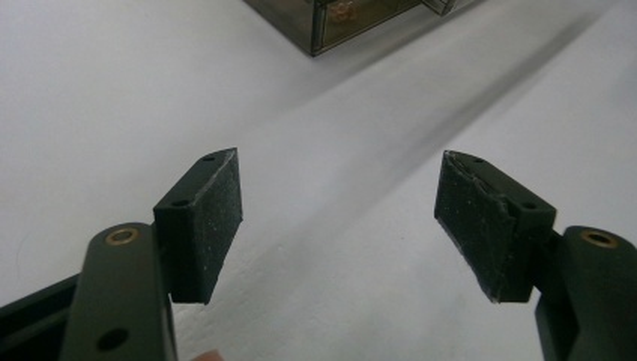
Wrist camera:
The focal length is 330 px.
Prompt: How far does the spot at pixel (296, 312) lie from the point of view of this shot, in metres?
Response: 0.132

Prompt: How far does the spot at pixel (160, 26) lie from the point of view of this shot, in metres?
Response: 0.211

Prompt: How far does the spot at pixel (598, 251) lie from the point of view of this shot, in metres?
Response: 0.067

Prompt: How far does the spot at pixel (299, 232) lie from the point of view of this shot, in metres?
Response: 0.149

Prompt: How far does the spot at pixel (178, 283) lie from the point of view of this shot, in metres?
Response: 0.076

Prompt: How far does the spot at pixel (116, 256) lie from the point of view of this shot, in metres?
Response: 0.066

